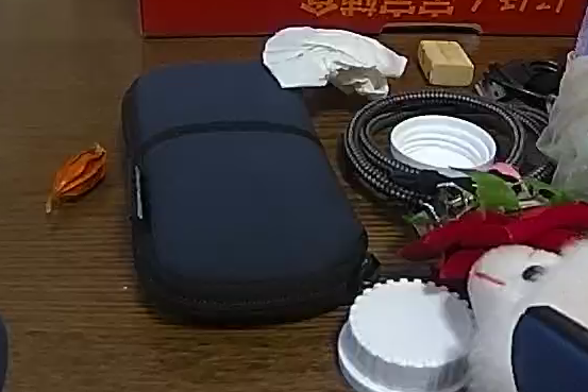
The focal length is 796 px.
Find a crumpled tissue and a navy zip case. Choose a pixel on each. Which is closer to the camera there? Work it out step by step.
Crumpled tissue: pixel (333, 56), depth ≈ 33.2 cm
Navy zip case: pixel (237, 194), depth ≈ 25.2 cm
Depths: 25.2 < 33.2
Closer: navy zip case
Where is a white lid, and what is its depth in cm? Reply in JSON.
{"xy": [407, 343], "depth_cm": 20.8}
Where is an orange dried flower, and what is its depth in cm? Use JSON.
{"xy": [78, 175], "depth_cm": 28.9}
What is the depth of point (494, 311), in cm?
18.7
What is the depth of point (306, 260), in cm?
22.8
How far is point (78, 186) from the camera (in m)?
0.289
